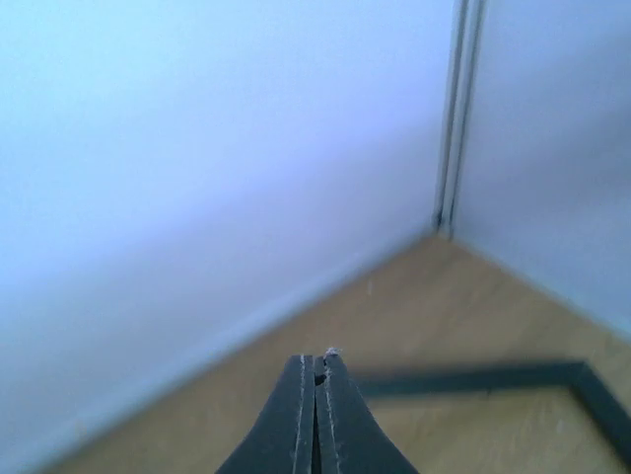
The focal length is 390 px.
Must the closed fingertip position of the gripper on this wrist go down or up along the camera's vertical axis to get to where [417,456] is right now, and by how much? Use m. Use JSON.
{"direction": "down", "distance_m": 0.192}

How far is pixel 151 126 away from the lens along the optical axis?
349 millimetres

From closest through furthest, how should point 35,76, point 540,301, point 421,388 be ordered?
point 35,76
point 421,388
point 540,301

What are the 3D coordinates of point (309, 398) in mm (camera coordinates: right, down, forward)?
(-1, 30, 73)

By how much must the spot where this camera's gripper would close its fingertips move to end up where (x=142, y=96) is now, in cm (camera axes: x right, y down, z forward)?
(-14.9, -15.9, 23.7)

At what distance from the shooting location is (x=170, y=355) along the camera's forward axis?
1.617 ft

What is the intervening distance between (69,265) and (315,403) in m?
0.371

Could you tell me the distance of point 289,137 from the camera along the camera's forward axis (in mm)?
444

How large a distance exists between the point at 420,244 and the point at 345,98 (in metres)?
0.306

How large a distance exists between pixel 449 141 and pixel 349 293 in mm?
290

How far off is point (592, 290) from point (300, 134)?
464mm

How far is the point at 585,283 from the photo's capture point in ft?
1.796

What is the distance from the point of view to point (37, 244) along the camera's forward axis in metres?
0.338

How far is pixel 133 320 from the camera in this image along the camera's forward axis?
435 mm

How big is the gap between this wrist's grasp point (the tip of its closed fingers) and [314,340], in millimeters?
450

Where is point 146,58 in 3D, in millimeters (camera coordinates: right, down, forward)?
(-140, -152, 321)

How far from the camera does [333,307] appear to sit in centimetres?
57.7

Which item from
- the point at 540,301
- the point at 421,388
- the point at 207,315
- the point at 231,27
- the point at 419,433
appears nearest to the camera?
the point at 231,27

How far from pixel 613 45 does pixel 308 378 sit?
1.684ft

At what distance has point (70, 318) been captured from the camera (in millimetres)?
389

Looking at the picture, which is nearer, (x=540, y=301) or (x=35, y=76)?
(x=35, y=76)

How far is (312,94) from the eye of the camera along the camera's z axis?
17.12 inches

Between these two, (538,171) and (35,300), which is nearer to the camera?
(35,300)

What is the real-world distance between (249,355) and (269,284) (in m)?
0.098

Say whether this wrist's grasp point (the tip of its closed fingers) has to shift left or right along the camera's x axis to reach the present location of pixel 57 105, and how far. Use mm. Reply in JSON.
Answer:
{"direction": "left", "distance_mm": 202}

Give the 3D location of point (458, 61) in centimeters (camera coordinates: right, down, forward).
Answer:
(20.5, -25.3, 54.2)
